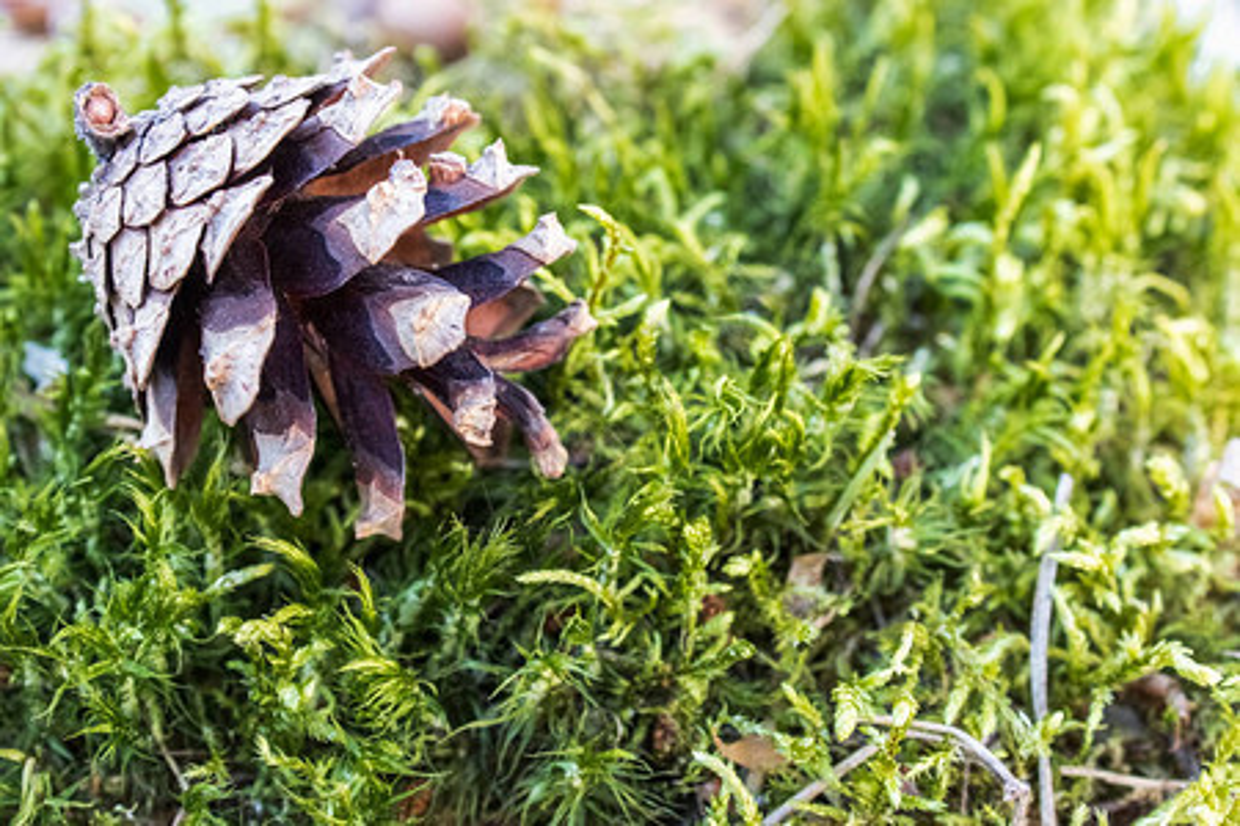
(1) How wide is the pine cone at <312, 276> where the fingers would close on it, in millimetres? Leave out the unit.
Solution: 39
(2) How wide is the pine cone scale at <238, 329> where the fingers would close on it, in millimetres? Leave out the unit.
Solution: 6
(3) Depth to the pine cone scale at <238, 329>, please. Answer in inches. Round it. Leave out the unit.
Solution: 5
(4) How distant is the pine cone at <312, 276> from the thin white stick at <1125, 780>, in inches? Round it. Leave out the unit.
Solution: 3
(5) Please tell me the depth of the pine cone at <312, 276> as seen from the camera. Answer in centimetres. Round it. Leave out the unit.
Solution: 14
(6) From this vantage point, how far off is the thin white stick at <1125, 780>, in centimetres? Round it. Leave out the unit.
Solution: 14
